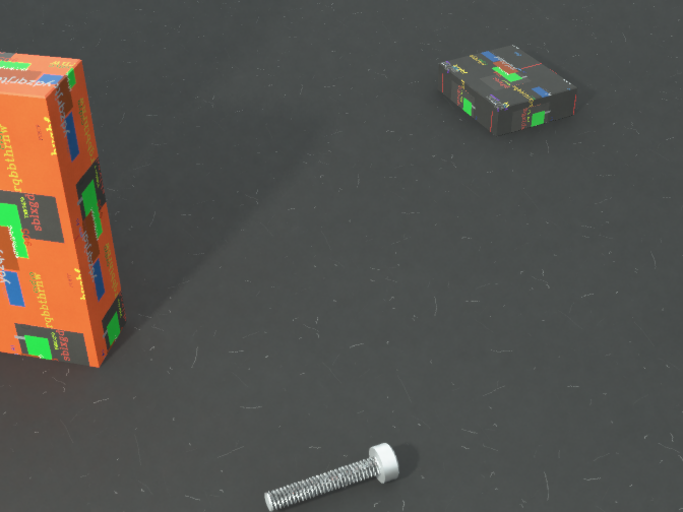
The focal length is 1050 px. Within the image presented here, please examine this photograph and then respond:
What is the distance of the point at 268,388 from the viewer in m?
0.599

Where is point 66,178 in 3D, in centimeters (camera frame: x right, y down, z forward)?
(-14.2, -4.0, 54.0)

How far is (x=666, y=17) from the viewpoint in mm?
994

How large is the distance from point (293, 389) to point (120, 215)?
8.61 inches

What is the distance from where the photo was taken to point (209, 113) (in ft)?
2.817

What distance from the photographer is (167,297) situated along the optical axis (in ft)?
2.187

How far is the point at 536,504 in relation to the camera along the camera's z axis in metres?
0.531

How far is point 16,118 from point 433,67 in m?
0.477

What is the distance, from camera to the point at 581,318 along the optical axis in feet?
2.120

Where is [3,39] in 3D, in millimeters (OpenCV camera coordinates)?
(-317, -204, 979)

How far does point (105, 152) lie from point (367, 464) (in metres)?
0.386

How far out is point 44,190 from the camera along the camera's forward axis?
542 millimetres

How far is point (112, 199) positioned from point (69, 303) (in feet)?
0.603

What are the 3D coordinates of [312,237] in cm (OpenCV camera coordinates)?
(-2.0, -1.3, 71.7)

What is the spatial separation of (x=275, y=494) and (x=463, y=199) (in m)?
0.305

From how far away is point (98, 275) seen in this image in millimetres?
595

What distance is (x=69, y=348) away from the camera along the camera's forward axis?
60.9cm
